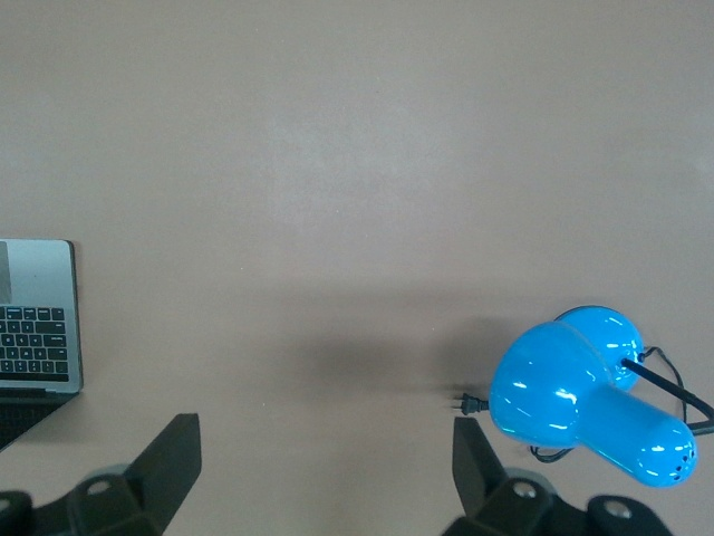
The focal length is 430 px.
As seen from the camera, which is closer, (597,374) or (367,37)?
(597,374)

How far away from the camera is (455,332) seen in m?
0.588

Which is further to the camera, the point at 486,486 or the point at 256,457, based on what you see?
the point at 256,457

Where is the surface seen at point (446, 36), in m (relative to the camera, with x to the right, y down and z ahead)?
(0.110, -0.294, 0.540)

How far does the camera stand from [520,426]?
0.361 m

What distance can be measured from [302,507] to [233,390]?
0.201 meters

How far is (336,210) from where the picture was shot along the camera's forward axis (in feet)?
1.867

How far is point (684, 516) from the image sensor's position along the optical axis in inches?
24.33

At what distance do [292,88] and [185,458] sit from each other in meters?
0.506

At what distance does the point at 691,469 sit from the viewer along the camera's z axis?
11.48 inches

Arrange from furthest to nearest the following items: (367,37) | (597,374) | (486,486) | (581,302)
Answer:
1. (581,302)
2. (367,37)
3. (597,374)
4. (486,486)

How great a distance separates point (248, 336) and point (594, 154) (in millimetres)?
518

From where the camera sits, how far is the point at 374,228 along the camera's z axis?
1.875 ft

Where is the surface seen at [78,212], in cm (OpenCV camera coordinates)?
(-37.6, -7.6, 57.3)

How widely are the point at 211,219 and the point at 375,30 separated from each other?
0.320 meters

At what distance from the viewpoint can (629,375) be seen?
1.885ft

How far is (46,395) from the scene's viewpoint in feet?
1.949
